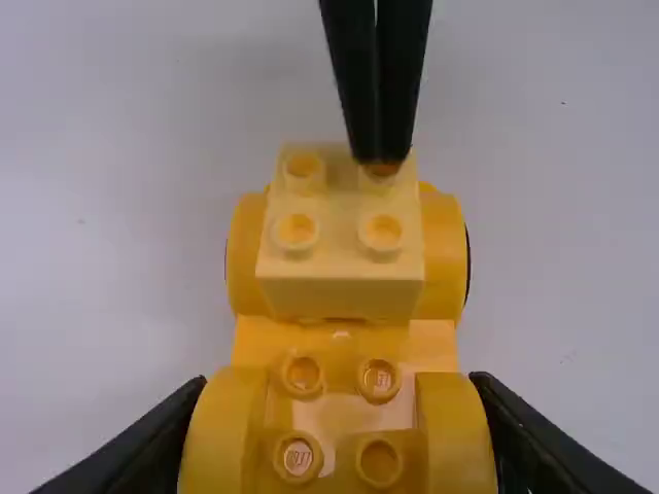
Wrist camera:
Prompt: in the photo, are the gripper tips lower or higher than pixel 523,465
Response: Higher.

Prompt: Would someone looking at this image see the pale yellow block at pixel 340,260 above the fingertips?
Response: Yes.

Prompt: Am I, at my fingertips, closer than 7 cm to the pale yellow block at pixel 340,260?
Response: Yes.

